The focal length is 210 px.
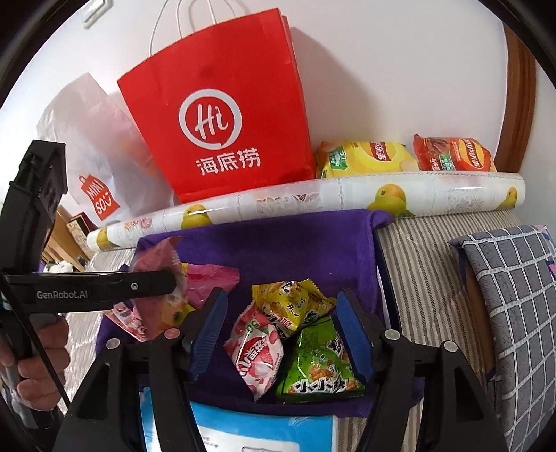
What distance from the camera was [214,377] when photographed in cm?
16.9

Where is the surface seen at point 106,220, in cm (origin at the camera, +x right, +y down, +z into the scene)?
(-34.5, -3.1, 31.3)

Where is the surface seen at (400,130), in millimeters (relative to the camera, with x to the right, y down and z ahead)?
(214, -194, 312)

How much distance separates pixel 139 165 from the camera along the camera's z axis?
11.04 inches

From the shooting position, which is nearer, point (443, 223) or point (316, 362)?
point (316, 362)

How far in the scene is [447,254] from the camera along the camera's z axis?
209 mm

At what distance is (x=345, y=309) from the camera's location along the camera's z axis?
3.88 inches

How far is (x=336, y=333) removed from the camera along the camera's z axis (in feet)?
0.470

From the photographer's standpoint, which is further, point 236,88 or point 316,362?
point 236,88

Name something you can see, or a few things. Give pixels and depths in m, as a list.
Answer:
- green packet (320, 364): 0.131 m
- strawberry packet (257, 354): 0.157 m
- yellow packet (288, 306): 0.165 m
- red paper bag (226, 115): 0.216 m

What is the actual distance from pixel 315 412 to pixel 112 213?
0.421 metres

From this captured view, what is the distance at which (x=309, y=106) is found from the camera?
0.304m

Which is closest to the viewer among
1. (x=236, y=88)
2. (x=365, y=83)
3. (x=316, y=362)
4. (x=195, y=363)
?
(x=195, y=363)

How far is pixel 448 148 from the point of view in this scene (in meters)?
0.262

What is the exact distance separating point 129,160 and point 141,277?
0.847 ft

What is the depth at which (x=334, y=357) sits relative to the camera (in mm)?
132

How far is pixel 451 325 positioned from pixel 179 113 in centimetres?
39.3

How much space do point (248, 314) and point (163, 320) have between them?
0.249 ft
